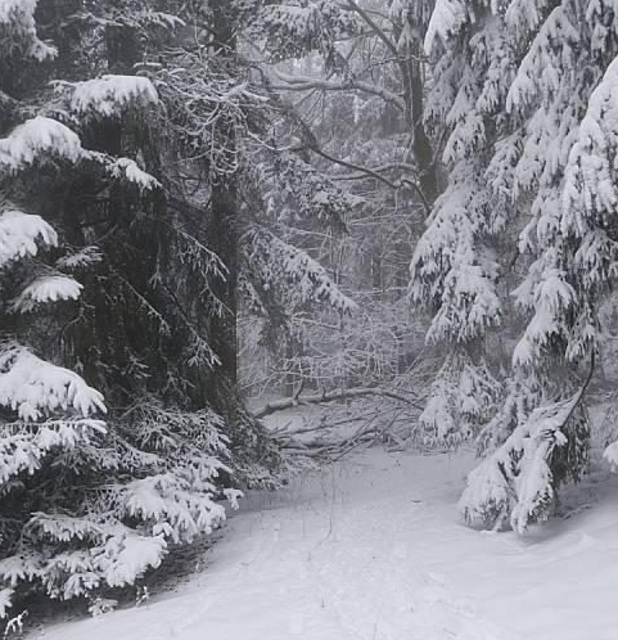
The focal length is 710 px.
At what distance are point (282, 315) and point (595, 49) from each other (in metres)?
5.93

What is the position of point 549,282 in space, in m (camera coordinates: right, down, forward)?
(2.38, -0.38, 6.97)

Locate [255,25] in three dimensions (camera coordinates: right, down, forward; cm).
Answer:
(-81, -441, 1026)

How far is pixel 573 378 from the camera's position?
7.70 metres

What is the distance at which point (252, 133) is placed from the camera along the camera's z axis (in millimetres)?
10200

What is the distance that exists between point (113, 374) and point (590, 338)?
5.20 meters

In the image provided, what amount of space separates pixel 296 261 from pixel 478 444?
3.72 metres

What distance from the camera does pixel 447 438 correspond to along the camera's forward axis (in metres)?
9.35

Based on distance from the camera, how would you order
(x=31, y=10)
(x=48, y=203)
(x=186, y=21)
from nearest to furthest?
(x=31, y=10), (x=48, y=203), (x=186, y=21)

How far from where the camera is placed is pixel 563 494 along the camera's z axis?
849 centimetres

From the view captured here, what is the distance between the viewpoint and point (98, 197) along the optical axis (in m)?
8.24

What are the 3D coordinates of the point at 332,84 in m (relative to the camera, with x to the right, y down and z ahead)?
(0.46, -4.68, 13.69)

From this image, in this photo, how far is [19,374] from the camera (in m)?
6.16

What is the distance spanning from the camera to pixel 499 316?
8.56 metres

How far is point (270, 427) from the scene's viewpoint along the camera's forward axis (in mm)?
14634

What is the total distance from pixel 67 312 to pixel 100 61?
356 cm

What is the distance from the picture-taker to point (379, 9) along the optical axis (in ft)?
56.7

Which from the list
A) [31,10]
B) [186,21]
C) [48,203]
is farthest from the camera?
[186,21]

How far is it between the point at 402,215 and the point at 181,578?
34.3 ft

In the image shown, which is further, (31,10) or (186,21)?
(186,21)

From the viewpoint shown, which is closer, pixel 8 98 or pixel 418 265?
pixel 8 98

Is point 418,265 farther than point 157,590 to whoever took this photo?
Yes

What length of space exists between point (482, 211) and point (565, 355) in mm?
2251
